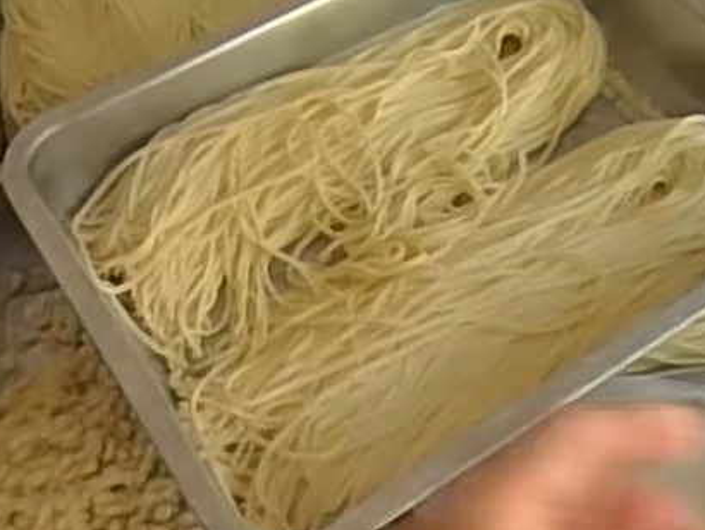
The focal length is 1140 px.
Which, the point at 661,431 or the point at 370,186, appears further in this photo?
the point at 370,186

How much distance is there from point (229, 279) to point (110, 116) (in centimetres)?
11.2

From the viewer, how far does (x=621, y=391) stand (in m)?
0.596

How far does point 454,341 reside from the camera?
22.45 inches

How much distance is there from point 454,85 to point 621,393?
20.2 cm

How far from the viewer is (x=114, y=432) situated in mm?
634

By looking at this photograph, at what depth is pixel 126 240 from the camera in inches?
23.97

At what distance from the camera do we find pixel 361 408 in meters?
0.551

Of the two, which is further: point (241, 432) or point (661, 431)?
point (241, 432)

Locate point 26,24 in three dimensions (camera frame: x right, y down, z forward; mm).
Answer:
(-220, -162, 750)

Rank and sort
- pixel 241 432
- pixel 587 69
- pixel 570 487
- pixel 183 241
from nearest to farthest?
1. pixel 570 487
2. pixel 241 432
3. pixel 183 241
4. pixel 587 69

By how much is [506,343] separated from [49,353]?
28.5 cm

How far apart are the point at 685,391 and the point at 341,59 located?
27.4cm

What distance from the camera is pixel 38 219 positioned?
1.882 feet

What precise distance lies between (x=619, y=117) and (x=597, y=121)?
1.5 cm

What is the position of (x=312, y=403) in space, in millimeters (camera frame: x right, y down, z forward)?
(-20, 67, 554)

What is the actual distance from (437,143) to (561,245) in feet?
0.334

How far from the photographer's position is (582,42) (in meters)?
0.681

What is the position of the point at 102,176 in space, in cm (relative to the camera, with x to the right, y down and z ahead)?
(-14.2, -5.0, 63.8)

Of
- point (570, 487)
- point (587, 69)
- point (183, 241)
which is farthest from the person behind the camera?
point (587, 69)

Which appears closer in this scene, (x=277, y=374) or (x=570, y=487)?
(x=570, y=487)

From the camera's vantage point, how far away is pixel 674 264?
23.41 inches

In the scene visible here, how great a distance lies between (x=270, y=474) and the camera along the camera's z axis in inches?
21.49
